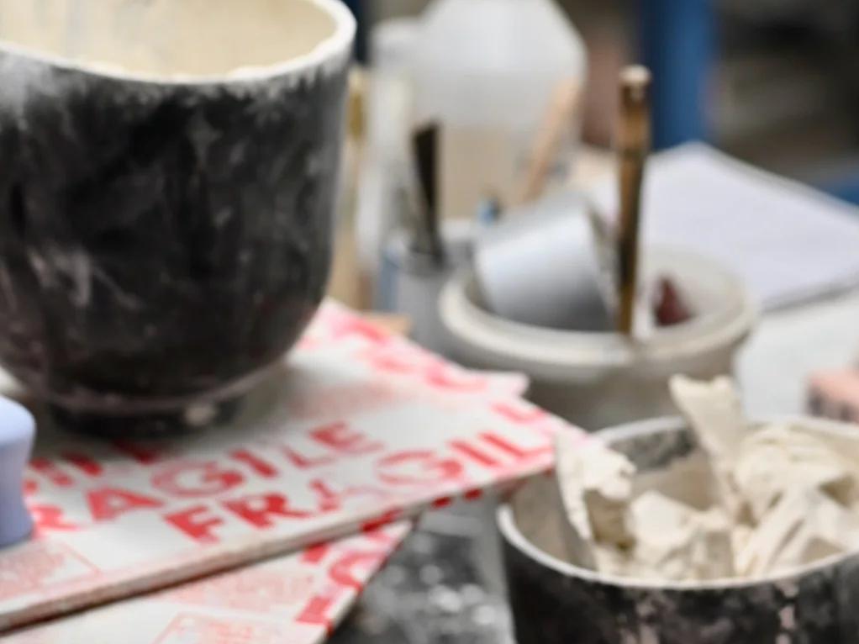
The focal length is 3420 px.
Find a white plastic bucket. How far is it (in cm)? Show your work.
Pixel: (608, 356)
Edges: (445, 353), (754, 329)
Size in the image = sqrt((754 - 445)^2 + (353 - 329)^2) = 310 px
Physical size: about 14.4 cm
Depth = focal length * physical size / size in the image = 3420 * 14.4 / 310 = 158.9 cm
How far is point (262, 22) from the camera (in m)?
1.54
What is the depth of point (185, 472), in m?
1.42
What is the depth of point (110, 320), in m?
1.40
